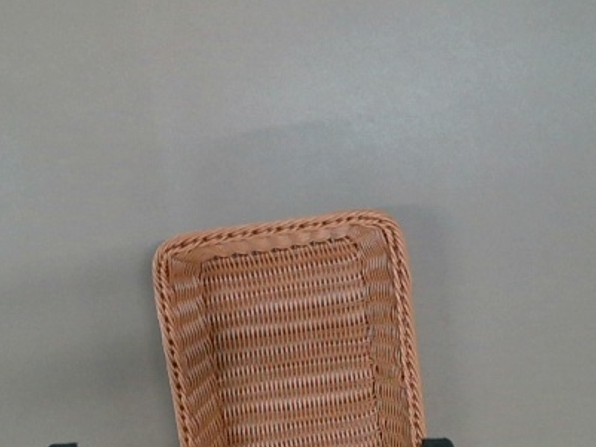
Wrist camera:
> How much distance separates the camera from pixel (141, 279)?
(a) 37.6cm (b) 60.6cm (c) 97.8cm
b
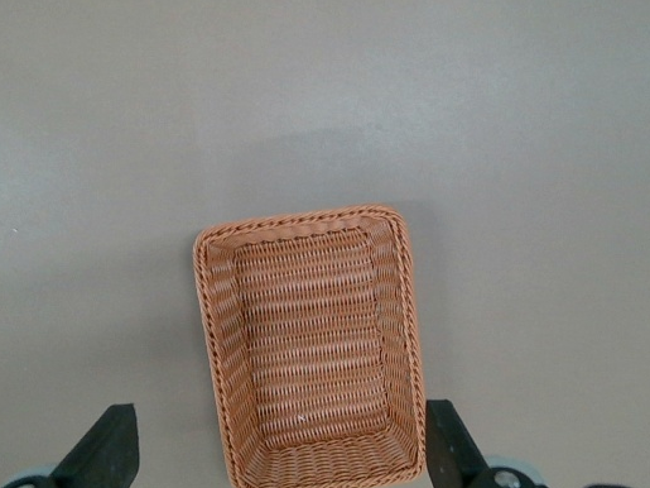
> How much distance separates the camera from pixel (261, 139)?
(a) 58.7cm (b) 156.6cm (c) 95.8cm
a
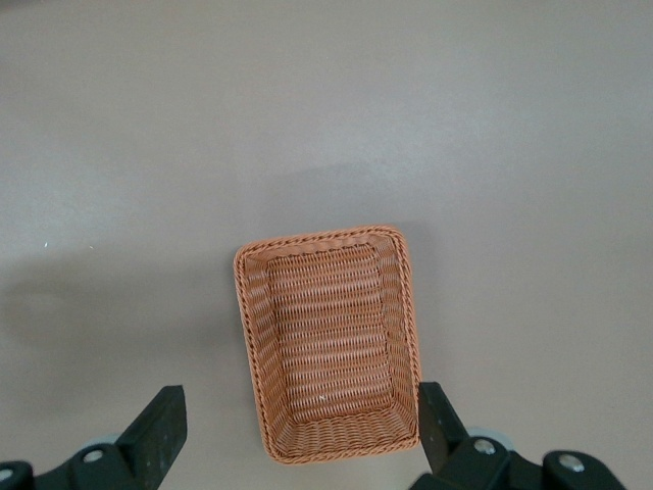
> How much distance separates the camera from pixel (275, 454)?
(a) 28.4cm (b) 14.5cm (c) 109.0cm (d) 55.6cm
d
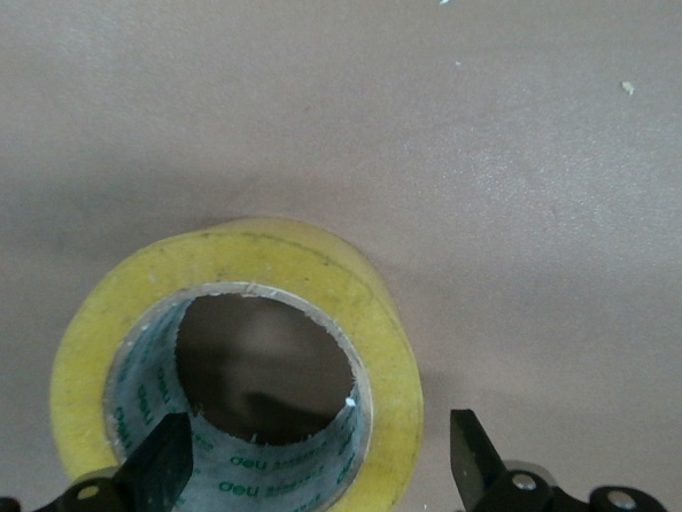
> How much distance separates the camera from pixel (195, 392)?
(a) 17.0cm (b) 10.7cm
a
